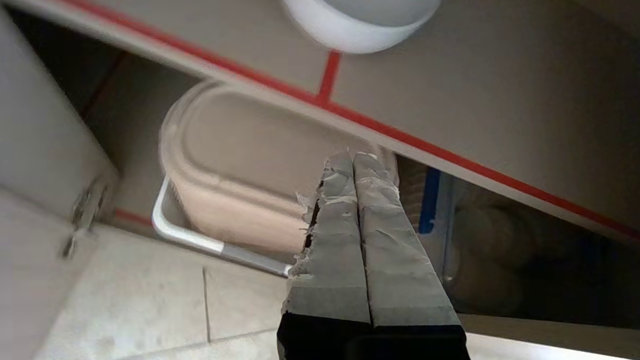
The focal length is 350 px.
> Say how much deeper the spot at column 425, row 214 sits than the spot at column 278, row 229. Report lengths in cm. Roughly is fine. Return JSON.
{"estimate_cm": 15}
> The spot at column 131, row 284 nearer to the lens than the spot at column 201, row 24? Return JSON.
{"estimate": false}
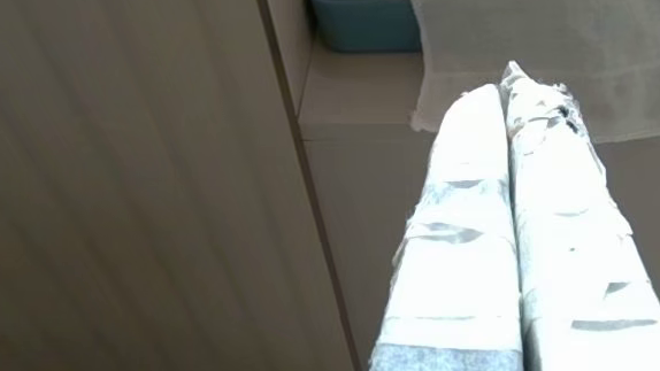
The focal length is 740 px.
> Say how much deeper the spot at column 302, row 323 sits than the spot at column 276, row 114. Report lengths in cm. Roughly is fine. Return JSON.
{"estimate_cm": 18}
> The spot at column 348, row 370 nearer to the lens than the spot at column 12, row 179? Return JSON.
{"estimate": false}
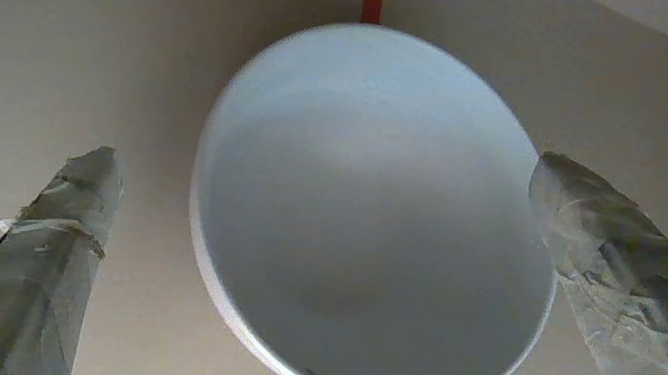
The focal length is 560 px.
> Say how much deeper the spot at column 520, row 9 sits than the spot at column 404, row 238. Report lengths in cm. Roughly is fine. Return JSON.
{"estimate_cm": 10}
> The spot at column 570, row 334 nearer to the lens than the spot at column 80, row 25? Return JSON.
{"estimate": false}
